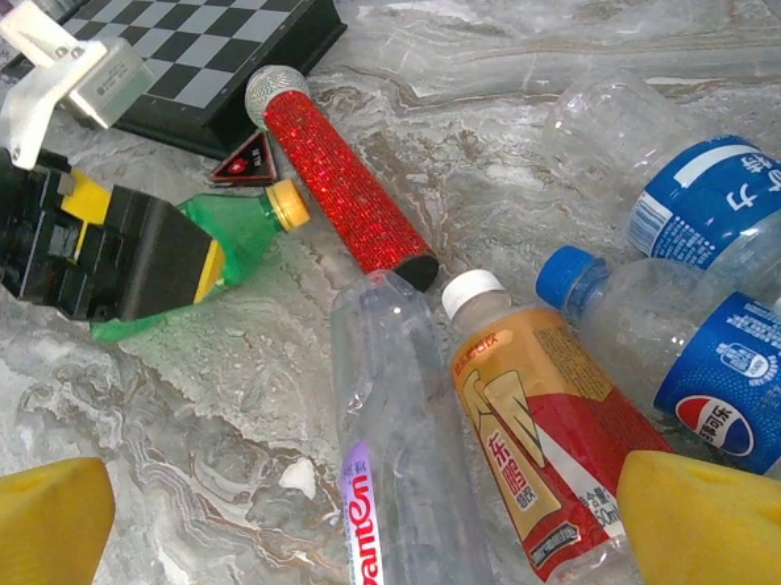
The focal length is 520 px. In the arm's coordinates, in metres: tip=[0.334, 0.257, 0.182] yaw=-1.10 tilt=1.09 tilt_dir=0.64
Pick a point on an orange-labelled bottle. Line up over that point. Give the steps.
Orange-labelled bottle: pixel (544, 431)
Going straight down, the gripper lands at: (472, 566)
Offset right in the image ≈ 0.034 m
Offset up in the image ≈ 0.039 m
Image right, in the arm's axes = (cos(yaw), sin(yaw)) = (cos(-1.10), sin(-1.10)) = (0.454, -0.891)
Image up, in the arm's axes = (-sin(yaw), cos(yaw)) = (0.891, 0.454)
Move = offset right × image right + offset up × image up = 0.034 × (0.454, -0.891) + 0.039 × (0.891, 0.454) = (0.050, -0.013) m
New position = tip + move = (0.334, 0.257) + (0.050, -0.013) = (0.384, 0.244) m
Length of the move = √(0.050² + (-0.013)²) = 0.052 m
Lined up already (within 0.02 m)? 0.052 ≥ 0.02, so no
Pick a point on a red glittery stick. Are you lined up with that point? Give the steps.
Red glittery stick: pixel (340, 181)
Going straight down, the gripper lands at: (472, 566)
Offset right in the image ≈ -0.049 m
Offset up in the image ≈ 0.211 m
Image right, in the arm's axes = (cos(yaw), sin(yaw)) = (cos(-1.10), sin(-1.10)) = (0.454, -0.891)
Image up, in the arm's axes = (-sin(yaw), cos(yaw)) = (0.891, 0.454)
Move = offset right × image right + offset up × image up = -0.049 × (0.454, -0.891) + 0.211 × (0.891, 0.454) = (0.166, 0.139) m
New position = tip + move = (0.334, 0.257) + (0.166, 0.139) = (0.500, 0.396) m
Length of the move = √(0.166² + 0.139²) = 0.217 m
Lined up (within 0.02 m)? 0.217 ≥ 0.02, so no
